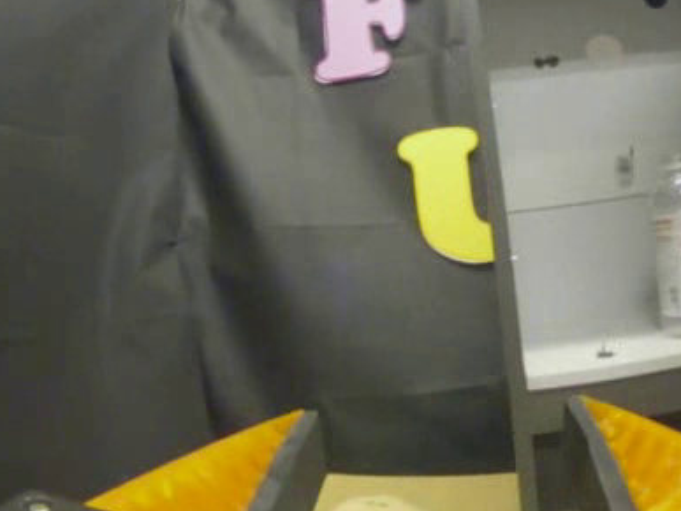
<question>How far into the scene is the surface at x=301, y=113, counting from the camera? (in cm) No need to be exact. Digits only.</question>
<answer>127</answer>
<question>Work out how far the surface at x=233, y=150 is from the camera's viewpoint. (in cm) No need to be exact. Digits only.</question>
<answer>126</answer>
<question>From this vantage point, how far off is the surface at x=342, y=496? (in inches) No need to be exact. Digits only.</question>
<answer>38</answer>
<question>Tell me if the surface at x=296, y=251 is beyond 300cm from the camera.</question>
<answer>No</answer>
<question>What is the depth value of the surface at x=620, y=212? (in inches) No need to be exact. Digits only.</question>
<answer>28</answer>
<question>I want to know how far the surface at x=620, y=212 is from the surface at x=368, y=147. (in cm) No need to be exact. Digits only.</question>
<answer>64</answer>
